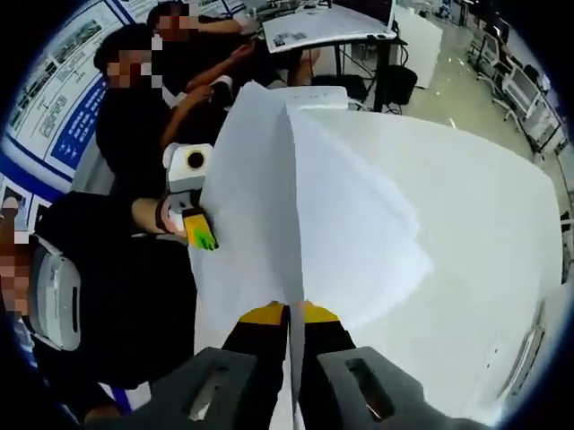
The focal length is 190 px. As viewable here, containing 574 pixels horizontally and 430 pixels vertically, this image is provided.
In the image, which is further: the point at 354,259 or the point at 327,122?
the point at 327,122

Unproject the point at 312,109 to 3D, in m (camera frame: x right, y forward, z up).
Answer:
(0.051, 0.338, 0.220)

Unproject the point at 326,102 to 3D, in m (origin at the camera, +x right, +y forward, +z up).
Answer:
(0.079, 0.329, 0.236)

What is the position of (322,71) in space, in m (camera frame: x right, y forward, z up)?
(0.303, 1.256, 1.274)

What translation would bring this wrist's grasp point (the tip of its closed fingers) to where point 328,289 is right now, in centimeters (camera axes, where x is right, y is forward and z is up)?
(4.5, 11.4, -4.4)

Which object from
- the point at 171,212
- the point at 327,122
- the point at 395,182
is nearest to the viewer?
the point at 171,212

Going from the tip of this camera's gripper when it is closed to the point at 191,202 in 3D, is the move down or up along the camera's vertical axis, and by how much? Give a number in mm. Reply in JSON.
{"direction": "up", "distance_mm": 75}

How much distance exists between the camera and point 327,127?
318 mm

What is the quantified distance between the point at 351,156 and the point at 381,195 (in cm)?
8.4

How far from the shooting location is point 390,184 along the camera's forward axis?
262 millimetres

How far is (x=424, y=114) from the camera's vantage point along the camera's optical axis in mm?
1110

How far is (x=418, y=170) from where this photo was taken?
256 mm

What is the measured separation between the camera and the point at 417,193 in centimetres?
24.7

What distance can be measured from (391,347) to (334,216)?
0.22 meters

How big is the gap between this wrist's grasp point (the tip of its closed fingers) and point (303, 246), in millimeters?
143

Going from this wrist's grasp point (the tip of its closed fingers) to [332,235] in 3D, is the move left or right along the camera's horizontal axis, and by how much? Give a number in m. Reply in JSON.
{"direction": "right", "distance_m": 0.052}

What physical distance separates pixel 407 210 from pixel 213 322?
35.4 cm

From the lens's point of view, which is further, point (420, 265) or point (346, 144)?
point (346, 144)

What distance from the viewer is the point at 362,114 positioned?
31.0cm

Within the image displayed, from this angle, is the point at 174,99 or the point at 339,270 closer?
the point at 339,270

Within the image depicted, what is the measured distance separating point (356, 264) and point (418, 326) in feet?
0.47

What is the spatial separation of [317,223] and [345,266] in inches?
2.94

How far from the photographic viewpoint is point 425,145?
0.26 meters

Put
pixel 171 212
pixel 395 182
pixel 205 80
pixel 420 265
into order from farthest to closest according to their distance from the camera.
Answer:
pixel 205 80 > pixel 395 182 > pixel 420 265 > pixel 171 212

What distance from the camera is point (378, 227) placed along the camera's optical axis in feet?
0.82

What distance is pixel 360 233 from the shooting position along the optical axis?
254mm

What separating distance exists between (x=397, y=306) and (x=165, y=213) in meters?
0.39
